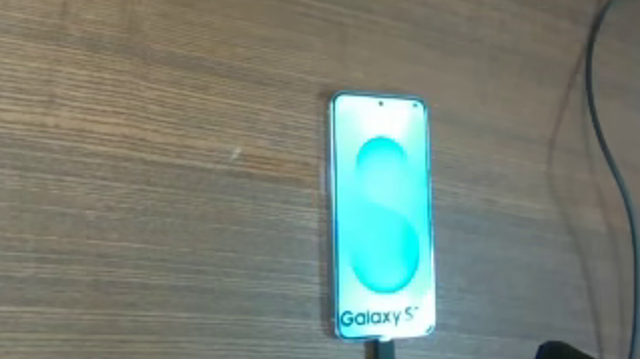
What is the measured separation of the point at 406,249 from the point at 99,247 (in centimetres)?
18.6

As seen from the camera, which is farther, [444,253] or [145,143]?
[444,253]

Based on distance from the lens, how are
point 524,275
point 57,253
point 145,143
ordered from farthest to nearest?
point 524,275
point 145,143
point 57,253

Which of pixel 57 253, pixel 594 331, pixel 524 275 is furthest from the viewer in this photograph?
pixel 594 331

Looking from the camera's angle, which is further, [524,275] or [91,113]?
[524,275]

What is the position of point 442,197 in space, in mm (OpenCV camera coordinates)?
(77, 11, 440)

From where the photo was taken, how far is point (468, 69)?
46.1 cm

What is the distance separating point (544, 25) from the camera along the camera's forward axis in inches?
19.82

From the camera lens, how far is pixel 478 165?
459mm

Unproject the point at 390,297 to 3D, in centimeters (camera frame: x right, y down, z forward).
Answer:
(4.0, 7.0, 40.2)

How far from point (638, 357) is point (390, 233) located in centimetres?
24.4

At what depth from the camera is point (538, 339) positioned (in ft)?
1.554

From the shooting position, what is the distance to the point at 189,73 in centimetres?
35.5

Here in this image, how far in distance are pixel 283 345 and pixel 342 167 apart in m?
0.108

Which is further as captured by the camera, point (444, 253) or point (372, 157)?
point (444, 253)

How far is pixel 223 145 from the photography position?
1.190ft

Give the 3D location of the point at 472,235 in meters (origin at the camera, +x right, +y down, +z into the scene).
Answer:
(0.098, 0.036, 0.451)

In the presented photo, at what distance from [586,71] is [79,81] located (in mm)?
380

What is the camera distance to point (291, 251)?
380 mm

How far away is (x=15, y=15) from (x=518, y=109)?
34.1cm

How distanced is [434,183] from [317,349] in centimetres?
13.3

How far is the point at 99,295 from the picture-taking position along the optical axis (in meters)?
0.320

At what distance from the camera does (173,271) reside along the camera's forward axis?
1.121ft
